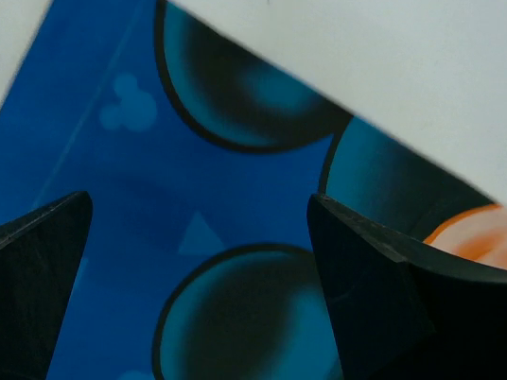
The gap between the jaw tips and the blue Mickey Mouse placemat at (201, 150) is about 8 centimeters.
